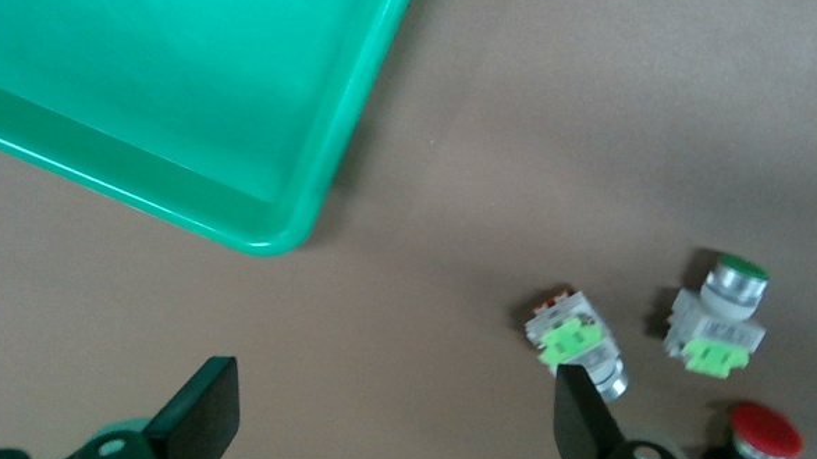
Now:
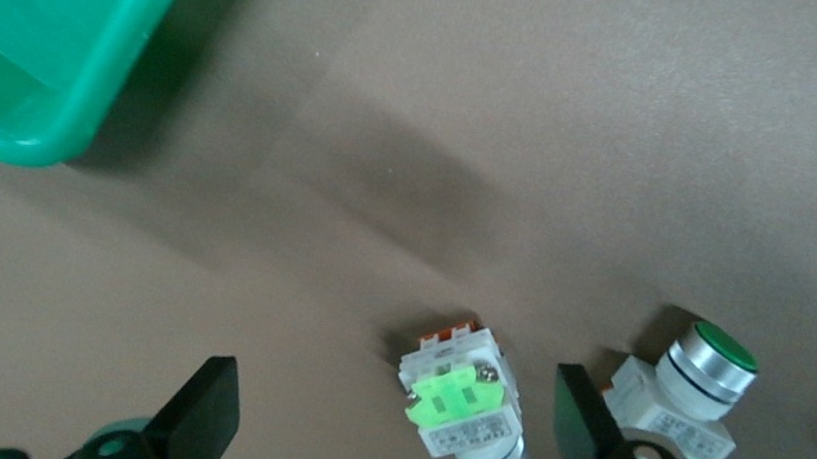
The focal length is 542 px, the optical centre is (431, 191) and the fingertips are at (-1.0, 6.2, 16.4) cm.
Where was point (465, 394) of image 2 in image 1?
[576, 337]
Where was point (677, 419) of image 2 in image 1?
[720, 323]
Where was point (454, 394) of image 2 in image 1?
[569, 339]
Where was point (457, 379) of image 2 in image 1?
[568, 328]
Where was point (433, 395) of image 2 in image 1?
[555, 342]
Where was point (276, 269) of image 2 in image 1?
[430, 283]
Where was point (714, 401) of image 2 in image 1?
[743, 306]
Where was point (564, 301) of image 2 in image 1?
[626, 261]
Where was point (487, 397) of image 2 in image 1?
[591, 335]
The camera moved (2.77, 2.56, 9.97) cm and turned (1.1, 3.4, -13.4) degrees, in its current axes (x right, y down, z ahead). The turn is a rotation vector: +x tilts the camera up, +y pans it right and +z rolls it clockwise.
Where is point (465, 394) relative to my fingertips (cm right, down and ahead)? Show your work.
In image 1: (576, 337)
Lens distortion: small
Without the rotation = (576, 337) rotated by (-1.1, -3.4, 13.4) degrees = (505, 372)
Parallax in x = 505 - 465 = 40 px
Pixels from centre = 505 - 431 = 74 px
Depth = (focal length * move right - pixels from centre * move ahead) / parallax = (542 * 2.77 - 74 * 9.97) / 40 = (1501.34 - 737.78) / 40 = 763.56 / 40 = 19.1 cm
Right of the camera = (x - centre x) * depth / focal length = (465 - 431) * 19.1 / 542 = 1.2 cm
Down from the camera = (y - centre y) * depth / focal length = (394 - 191) * 19.1 / 542 = 7.2 cm
Offset = (right, down, depth) - fingertips = (1.2, 7.2, 19.1) - (-1.0, 6.2, 16.4) = (2.2, 1.0, 2.7) cm
Between the fingers? no
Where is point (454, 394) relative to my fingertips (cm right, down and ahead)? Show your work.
In image 1: (569, 339)
Lens distortion: small
Without the rotation = (569, 339) rotated by (-1.1, -3.4, 13.4) degrees = (497, 373)
Parallax in x = 497 - 454 = 43 px
Pixels from centre = 497 - 431 = 66 px
Depth = (focal length * move right - pixels from centre * move ahead) / parallax = (542 * 2.77 - 66 * 9.97) / 43 = (1501.34 - 658.02) / 43 = 843.32 / 43 = 19.6 cm
Right of the camera = (x - centre x) * depth / focal length = (454 - 431) * 19.6 / 542 = 0.8 cm
Down from the camera = (y - centre y) * depth / focal length = (394 - 191) * 19.6 / 542 = 7.3 cm
Offset = (right, down, depth) - fingertips = (0.8, 7.3, 19.6) - (-1.0, 6.2, 16.4) = (1.8, 1.1, 3.2) cm
Between the fingers? no
